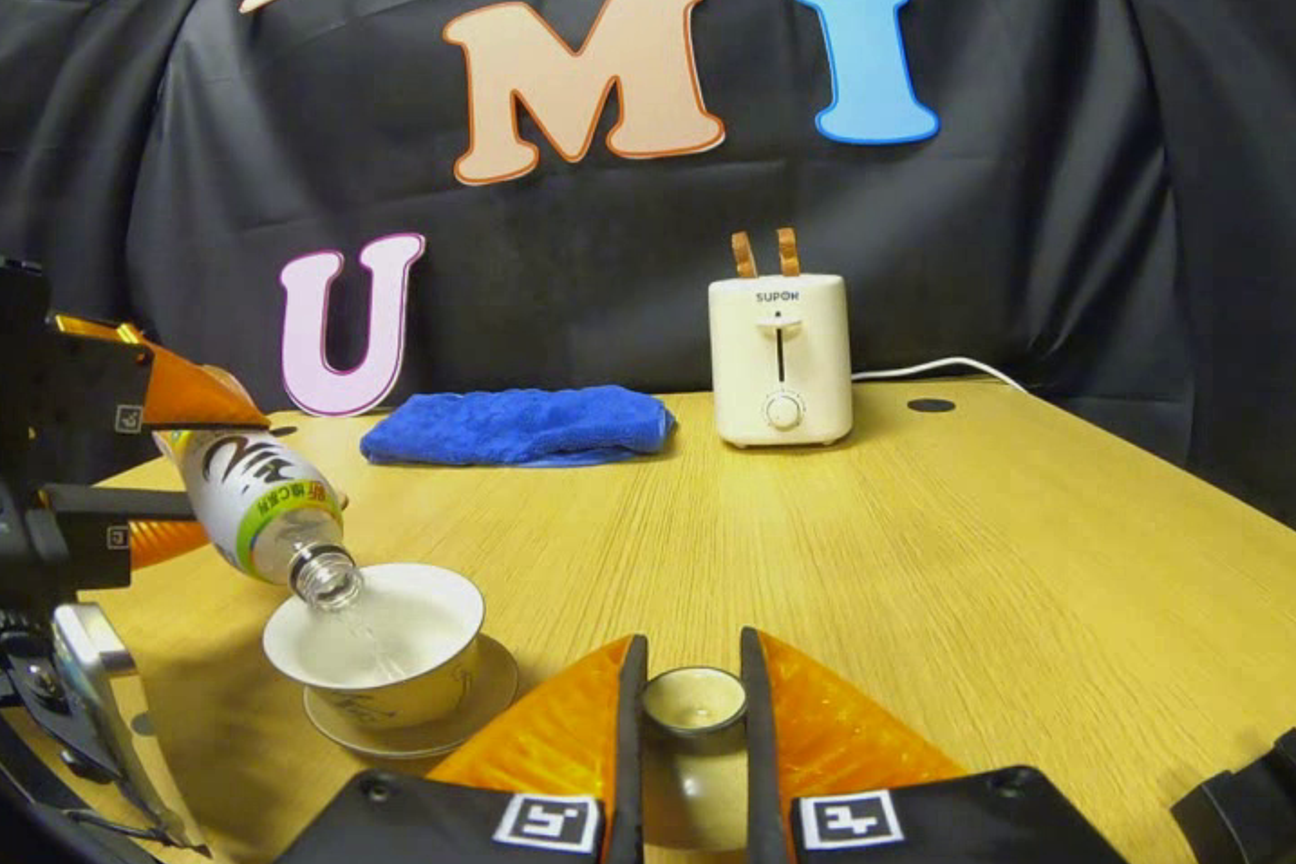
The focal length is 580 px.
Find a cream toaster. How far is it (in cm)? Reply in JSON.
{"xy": [779, 360], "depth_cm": 52.1}
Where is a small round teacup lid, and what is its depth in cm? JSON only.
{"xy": [693, 705], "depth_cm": 12.6}
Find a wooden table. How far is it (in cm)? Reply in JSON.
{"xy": [1018, 575], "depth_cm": 27.3}
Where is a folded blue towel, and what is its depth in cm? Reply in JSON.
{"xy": [519, 422], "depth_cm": 58.9}
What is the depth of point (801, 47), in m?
0.66
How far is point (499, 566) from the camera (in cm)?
33.7
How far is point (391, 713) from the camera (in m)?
0.15
